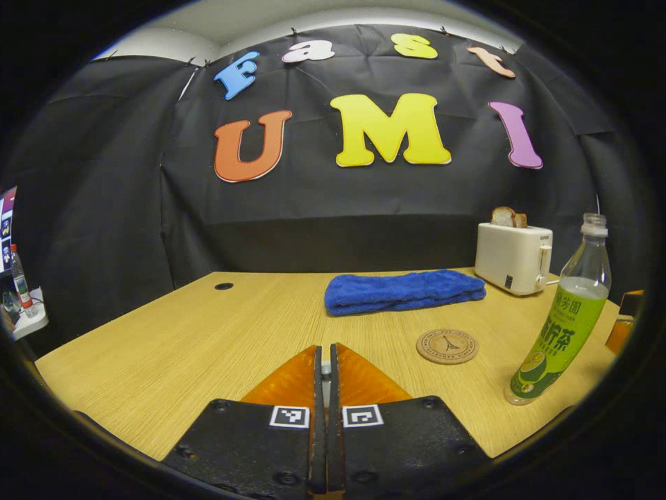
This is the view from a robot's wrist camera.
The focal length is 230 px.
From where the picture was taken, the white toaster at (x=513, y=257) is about 13.6 inches away.
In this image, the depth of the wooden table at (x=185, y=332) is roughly 11.2 inches.
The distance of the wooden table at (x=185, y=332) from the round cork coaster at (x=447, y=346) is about 15.7 inches.
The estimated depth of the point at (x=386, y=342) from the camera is 10.9 inches.
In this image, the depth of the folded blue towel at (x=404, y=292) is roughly 14.9 inches.
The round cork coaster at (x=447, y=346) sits 9.3 inches from the camera.
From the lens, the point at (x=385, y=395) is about 3.3 inches away.
